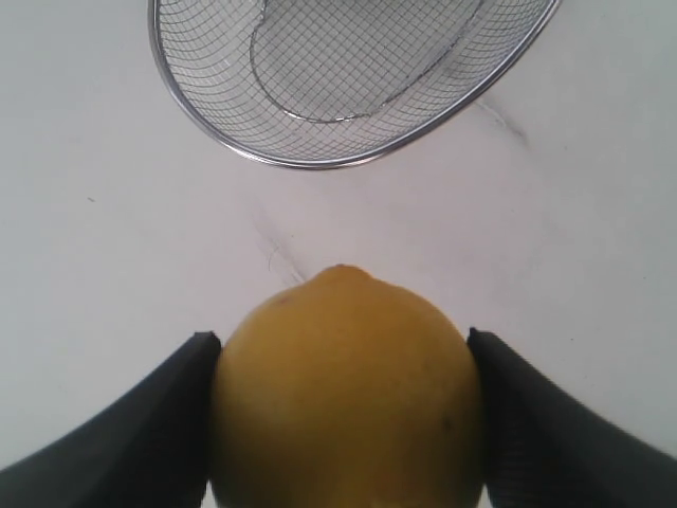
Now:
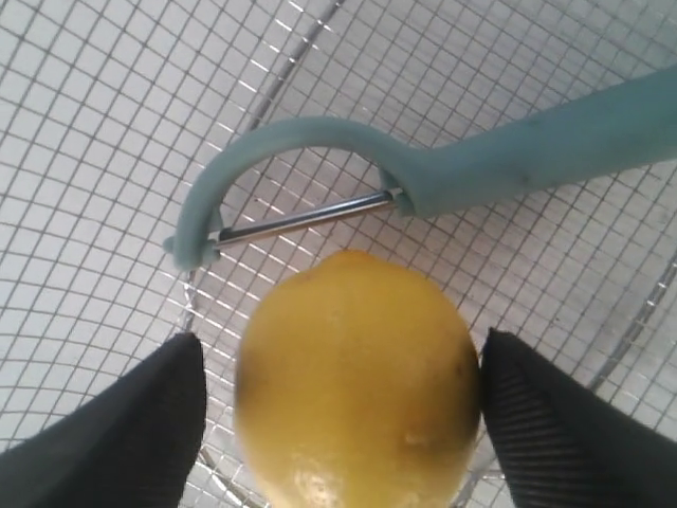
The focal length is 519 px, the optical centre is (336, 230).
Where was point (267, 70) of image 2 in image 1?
out of view
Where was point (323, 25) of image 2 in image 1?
out of view
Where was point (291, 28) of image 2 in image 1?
out of view
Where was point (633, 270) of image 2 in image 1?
[454, 31]
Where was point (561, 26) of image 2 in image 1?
out of view
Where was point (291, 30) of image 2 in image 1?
out of view
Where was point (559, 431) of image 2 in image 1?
on the gripper
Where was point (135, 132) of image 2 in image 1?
out of view
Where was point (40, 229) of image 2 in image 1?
out of view
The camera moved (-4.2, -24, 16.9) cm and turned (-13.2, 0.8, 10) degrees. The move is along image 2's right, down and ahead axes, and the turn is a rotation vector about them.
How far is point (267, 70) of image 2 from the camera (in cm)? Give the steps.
Same point in image 1: out of view, so can't triangulate
Depth ≈ 14.1 cm
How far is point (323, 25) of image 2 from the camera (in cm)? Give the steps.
Same point in image 1: out of view, so can't triangulate
Depth ≈ 14.1 cm
